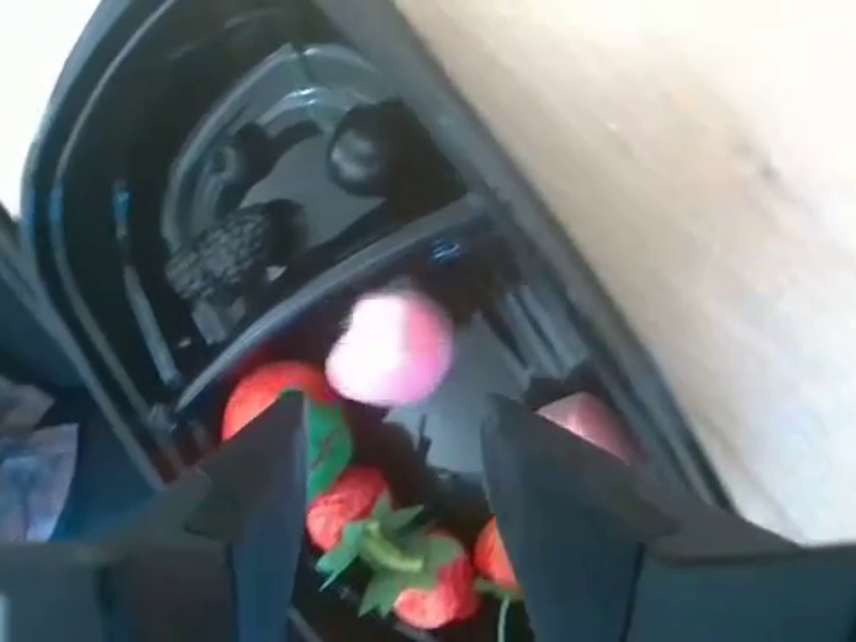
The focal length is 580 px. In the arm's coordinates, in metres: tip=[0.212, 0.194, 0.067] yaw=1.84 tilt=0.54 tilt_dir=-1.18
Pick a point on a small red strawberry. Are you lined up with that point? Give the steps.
Small red strawberry: at (343, 505)
Spot straight below the gripper: (510, 305)
Offset right in the picture ≈ -0.038 m
Offset up in the picture ≈ -0.067 m
Picture right, in the arm's axes = (cos(yaw), sin(yaw)) = (cos(1.84), sin(1.84)) = (-0.266, 0.964)
Picture up, in the arm's axes = (-sin(yaw), cos(yaw)) = (-0.964, -0.266)
Move = offset right * picture right + offset up * picture up = -0.038 * (-0.266, 0.964) + (-0.067) * (-0.964, -0.266) = (0.075, -0.019) m
New position = tip + move = (0.212, 0.194) + (0.075, -0.019) = (0.287, 0.175) m
Length of the move = sqrt(0.075^2 + (-0.019)^2) = 0.077 m
Lined up (within 0.02 m)? 0.077 >= 0.02, so no
